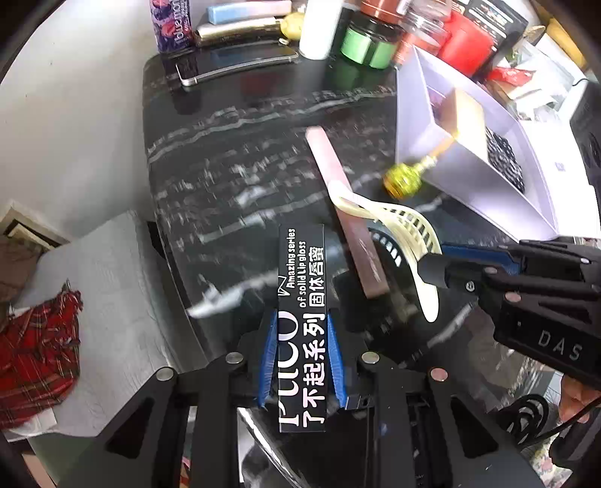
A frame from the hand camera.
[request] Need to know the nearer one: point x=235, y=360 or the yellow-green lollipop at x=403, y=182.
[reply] Point x=235, y=360
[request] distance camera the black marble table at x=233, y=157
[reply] ~15.9 cm
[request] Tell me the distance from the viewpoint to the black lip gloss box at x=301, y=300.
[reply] ~11.4 cm
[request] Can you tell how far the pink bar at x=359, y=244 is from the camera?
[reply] ~14.0 cm
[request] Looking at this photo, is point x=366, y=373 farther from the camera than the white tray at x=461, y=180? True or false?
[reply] False
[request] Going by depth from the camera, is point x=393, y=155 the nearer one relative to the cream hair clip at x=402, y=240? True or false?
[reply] False
